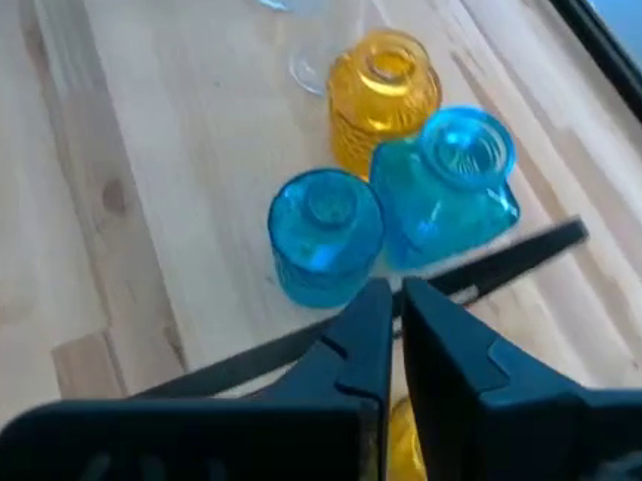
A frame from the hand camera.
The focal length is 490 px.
Operator: If you crop this photo from the top edge downward, is the amber vase located at [385, 95] the last of the two to be cut away, compared with the blue vase located at [441, 169]?
A. no B. yes
Robot: A. no
Operator: After spinning the image a full circle, would the blue vase located at [441, 169] lie left or right of centre?
A. left B. right
Robot: B. right
Operator: In a Cartesian frame with y pointing up over the image, would subtracting the y of the blue vase located at [441, 169] from the y of the amber vase located at [385, 95] give a positive or negative number?
A. positive B. negative
Robot: A. positive
